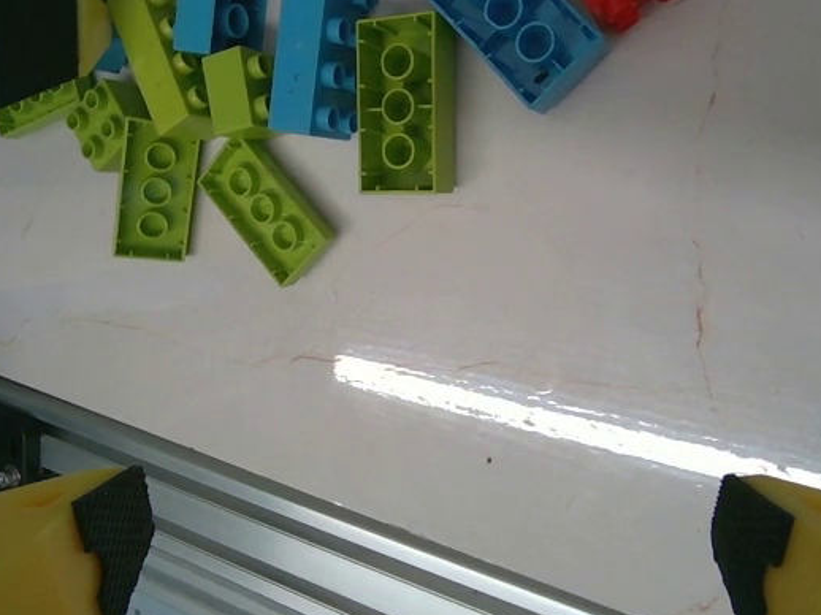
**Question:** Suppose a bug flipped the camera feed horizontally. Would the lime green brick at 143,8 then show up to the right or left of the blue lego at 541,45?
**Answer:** Right.

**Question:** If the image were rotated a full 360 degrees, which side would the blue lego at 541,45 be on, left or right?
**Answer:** Right.

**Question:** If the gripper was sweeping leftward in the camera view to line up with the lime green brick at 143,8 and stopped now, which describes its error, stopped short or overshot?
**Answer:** Stopped short.

